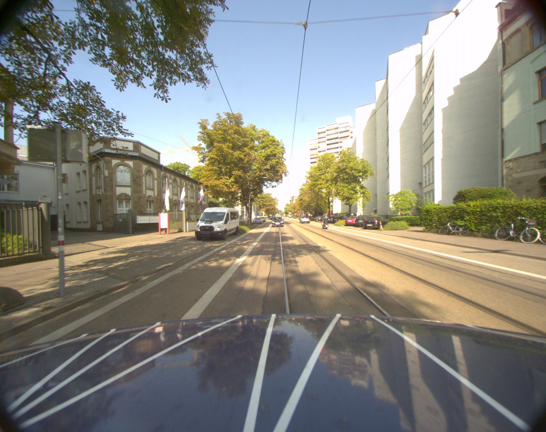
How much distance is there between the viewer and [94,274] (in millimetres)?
5928

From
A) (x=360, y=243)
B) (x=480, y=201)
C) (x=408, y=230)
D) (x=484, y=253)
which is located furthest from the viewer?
(x=408, y=230)

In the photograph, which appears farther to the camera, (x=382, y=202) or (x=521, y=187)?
(x=382, y=202)

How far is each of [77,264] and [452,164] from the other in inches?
1201

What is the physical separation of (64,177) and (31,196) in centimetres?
467

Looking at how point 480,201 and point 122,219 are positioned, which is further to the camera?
point 122,219

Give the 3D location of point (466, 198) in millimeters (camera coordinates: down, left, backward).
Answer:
(-1262, -12585, -12562)

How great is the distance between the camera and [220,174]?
62.5ft

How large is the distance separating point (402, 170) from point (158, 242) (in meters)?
32.3

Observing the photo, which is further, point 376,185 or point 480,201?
point 376,185

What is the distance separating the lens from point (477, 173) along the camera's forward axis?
19624 mm

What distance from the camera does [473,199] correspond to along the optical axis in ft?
40.0

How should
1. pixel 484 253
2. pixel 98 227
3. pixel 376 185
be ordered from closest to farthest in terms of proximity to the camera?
pixel 484 253
pixel 98 227
pixel 376 185

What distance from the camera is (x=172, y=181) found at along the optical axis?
26.8m

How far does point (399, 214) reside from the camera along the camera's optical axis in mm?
28839

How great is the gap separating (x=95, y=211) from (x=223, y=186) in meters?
14.8

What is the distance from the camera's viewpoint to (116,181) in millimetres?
19540

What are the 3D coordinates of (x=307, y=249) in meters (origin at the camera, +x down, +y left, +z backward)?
(1.49, -1.58, -9.08)

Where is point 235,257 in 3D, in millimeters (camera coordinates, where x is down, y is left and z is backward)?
(1662, 1641, -8214)

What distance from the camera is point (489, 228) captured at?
33.8 feet

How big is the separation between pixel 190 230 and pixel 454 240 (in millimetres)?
20120

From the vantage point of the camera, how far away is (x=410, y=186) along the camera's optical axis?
2818 cm

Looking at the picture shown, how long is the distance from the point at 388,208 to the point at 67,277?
39.1 meters
